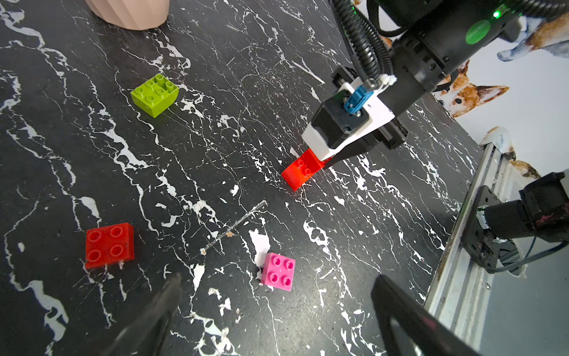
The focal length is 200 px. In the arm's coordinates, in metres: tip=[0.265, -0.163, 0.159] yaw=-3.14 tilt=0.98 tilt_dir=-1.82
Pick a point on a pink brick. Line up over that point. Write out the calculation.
Pink brick: pixel (278, 271)
Where the gripper would land: (231, 284)
Error right in the picture ≈ 0.048 m
Error up in the picture ≈ 0.012 m
Picture right, in the arm's axes = (cos(yaw), sin(yaw)) = (cos(-3.14), sin(-3.14)) = (-1.000, -0.002)
Picture up, in the arm's axes = (-sin(yaw), cos(yaw)) = (0.002, -1.000)
Move = error right * picture right + error up * picture up = 0.048 * (-1.000, -0.002) + 0.012 * (0.002, -1.000) = (-0.048, -0.012) m
Target = tip + move = (0.265, -0.163) + (-0.048, -0.012) = (0.217, -0.175) m
Distance to move = sqrt((-0.048)^2 + (-0.012)^2) = 0.049 m
Lined up before the move (within 0.02 m)? 0.049 >= 0.02, so no
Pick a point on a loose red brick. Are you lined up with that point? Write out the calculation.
Loose red brick: pixel (109, 244)
Where the gripper would land: (231, 284)
Error right in the picture ≈ -0.117 m
Error up in the picture ≈ 0.030 m
Picture right, in the arm's axes = (cos(yaw), sin(yaw)) = (cos(-3.14), sin(-3.14)) = (-1.000, -0.002)
Picture up, in the arm's axes = (-sin(yaw), cos(yaw)) = (0.002, -1.000)
Move = error right * picture right + error up * picture up = -0.117 * (-1.000, -0.002) + 0.030 * (0.002, -1.000) = (0.117, -0.030) m
Target = tip + move = (0.265, -0.163) + (0.117, -0.030) = (0.382, -0.193) m
Distance to move = sqrt(0.117^2 + (-0.030)^2) = 0.121 m
Lined up (within 0.02 m)? 0.121 >= 0.02, so no
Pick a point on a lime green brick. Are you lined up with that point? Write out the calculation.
Lime green brick: pixel (153, 94)
Where the gripper would land: (231, 284)
Error right in the picture ≈ -0.122 m
Error up in the picture ≈ 0.201 m
Picture right, in the arm's axes = (cos(yaw), sin(yaw)) = (cos(-3.14), sin(-3.14)) = (-1.000, -0.002)
Picture up, in the arm's axes = (-sin(yaw), cos(yaw)) = (0.002, -1.000)
Move = error right * picture right + error up * picture up = -0.122 * (-1.000, -0.002) + 0.201 * (0.002, -1.000) = (0.122, -0.201) m
Target = tip + move = (0.265, -0.163) + (0.122, -0.201) = (0.387, -0.364) m
Distance to move = sqrt(0.122^2 + (-0.201)^2) = 0.235 m
Lined up (within 0.02 m)? 0.235 >= 0.02, so no
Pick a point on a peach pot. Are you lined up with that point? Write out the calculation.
Peach pot: pixel (129, 15)
Where the gripper would land: (231, 284)
Error right in the picture ≈ -0.179 m
Error up in the picture ≈ 0.313 m
Picture right, in the arm's axes = (cos(yaw), sin(yaw)) = (cos(-3.14), sin(-3.14)) = (-1.000, -0.002)
Picture up, in the arm's axes = (-sin(yaw), cos(yaw)) = (0.002, -1.000)
Move = error right * picture right + error up * picture up = -0.179 * (-1.000, -0.002) + 0.313 * (0.002, -1.000) = (0.180, -0.313) m
Target = tip + move = (0.265, -0.163) + (0.180, -0.313) = (0.445, -0.476) m
Distance to move = sqrt(0.180^2 + (-0.313)^2) = 0.361 m
Lined up (within 0.02 m)? 0.361 >= 0.02, so no
